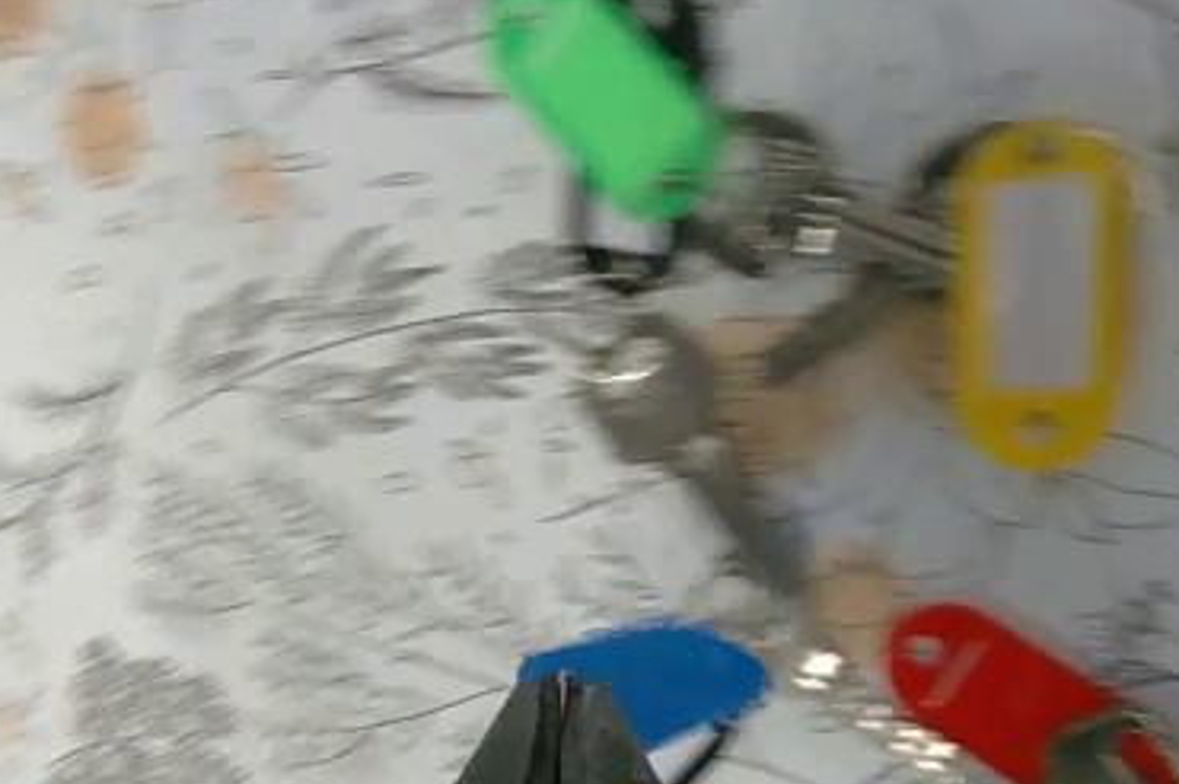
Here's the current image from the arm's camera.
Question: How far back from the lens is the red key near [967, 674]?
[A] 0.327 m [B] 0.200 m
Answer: [B] 0.200 m

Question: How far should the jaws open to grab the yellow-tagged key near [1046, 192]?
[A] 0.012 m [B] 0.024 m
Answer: [B] 0.024 m

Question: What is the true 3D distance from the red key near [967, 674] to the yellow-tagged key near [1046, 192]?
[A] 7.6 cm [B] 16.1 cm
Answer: [A] 7.6 cm

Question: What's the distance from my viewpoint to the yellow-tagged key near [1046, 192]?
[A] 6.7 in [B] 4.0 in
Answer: [A] 6.7 in

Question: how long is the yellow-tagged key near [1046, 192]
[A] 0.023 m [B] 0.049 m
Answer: [B] 0.049 m

